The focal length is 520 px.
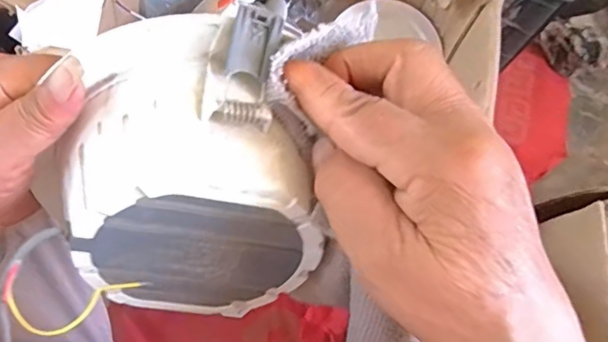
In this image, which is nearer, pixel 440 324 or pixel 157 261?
pixel 440 324

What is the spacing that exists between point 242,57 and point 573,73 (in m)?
1.16

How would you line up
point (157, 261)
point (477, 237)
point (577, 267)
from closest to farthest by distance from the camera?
1. point (477, 237)
2. point (157, 261)
3. point (577, 267)

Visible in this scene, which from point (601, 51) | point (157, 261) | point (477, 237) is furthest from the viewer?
point (601, 51)

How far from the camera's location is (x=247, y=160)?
201 mm

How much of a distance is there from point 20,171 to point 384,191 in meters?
0.15

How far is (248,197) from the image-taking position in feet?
0.66

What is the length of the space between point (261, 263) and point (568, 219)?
482 mm

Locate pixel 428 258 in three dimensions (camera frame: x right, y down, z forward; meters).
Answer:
(0.038, 0.028, 0.176)

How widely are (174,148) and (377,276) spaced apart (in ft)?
0.29

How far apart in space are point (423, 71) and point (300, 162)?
5.6 cm

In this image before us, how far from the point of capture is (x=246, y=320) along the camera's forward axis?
0.83 m

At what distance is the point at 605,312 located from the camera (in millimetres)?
551

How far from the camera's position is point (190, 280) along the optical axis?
242 mm

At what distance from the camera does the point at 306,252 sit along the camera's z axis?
0.24 m

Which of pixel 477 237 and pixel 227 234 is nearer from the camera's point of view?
pixel 477 237

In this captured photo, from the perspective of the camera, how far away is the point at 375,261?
18.3 cm

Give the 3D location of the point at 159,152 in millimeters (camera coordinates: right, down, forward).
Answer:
(-57, -7, 199)

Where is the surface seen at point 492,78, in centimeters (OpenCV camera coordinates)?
(21.2, -10.7, 68.7)

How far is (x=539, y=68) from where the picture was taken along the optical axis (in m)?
1.19

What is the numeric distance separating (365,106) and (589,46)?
45.33 inches

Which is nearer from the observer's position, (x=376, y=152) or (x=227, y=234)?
(x=376, y=152)

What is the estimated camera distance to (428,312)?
182 millimetres
